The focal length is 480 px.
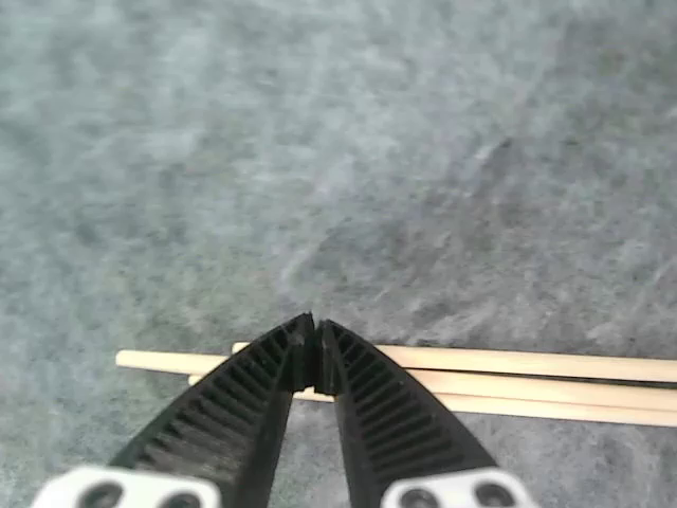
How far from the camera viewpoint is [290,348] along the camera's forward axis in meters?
0.114

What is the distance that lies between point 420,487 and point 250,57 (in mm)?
102

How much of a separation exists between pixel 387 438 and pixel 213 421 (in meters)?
0.033

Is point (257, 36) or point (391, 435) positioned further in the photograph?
point (257, 36)

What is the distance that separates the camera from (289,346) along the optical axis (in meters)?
0.114

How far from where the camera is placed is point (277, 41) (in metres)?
0.117

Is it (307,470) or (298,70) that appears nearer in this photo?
(298,70)

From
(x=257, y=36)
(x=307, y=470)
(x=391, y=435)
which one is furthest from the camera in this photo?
(x=307, y=470)

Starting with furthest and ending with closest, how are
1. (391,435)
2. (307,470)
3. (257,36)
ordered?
(307,470), (257,36), (391,435)

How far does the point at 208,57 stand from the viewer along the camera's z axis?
118 millimetres

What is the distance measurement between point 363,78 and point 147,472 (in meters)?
0.096

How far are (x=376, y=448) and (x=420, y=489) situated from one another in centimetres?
1.4

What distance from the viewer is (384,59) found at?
11.6cm

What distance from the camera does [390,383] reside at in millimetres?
102

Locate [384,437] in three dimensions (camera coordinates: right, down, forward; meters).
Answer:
(0.007, 0.034, 0.089)

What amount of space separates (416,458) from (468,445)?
10 mm

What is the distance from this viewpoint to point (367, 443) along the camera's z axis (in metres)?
0.088

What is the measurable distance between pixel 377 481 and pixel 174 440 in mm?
37

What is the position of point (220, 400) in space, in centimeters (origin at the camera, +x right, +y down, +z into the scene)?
(-2.6, 2.9, 9.6)

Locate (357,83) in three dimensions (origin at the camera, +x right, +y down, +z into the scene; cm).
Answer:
(0.2, -4.3, 11.8)

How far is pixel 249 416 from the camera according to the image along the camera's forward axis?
0.093m

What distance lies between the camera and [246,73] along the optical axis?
119mm
